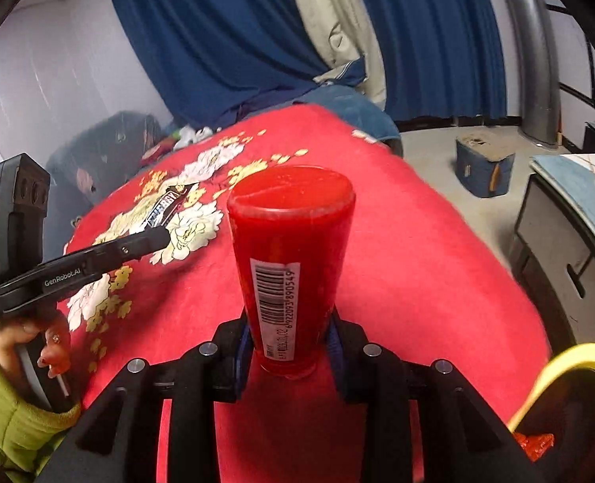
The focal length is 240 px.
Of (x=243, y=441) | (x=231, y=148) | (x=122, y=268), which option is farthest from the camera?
(x=231, y=148)

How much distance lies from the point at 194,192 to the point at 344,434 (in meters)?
0.37

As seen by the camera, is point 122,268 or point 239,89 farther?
point 239,89

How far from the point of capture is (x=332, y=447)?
0.294 feet

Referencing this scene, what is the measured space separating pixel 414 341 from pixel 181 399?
0.12 meters

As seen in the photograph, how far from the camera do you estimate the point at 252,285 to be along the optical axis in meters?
0.07

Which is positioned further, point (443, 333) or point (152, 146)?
point (152, 146)

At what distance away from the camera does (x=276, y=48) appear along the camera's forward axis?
3.986 feet

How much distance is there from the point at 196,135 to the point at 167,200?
4.132 feet

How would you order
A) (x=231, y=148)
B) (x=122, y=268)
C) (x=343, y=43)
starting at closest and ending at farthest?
(x=122, y=268) < (x=231, y=148) < (x=343, y=43)

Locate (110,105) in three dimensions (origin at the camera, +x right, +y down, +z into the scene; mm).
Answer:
(-1530, -1132, 1312)

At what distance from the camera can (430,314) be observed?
0.13 meters

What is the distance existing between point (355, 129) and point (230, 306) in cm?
33.1

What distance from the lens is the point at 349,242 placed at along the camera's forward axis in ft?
0.62

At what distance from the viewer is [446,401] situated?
0.05 meters

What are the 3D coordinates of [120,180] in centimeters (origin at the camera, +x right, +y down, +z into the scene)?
(-111.6, -39.2, 120.6)

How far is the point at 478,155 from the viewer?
0.81m

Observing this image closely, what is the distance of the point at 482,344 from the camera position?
102 millimetres

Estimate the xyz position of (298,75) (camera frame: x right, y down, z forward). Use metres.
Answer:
(0.018, -1.101, 1.339)

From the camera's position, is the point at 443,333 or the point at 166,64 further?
the point at 166,64

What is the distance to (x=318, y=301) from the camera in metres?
0.07

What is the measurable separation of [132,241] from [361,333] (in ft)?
0.53

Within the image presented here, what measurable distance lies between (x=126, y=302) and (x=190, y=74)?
1609mm
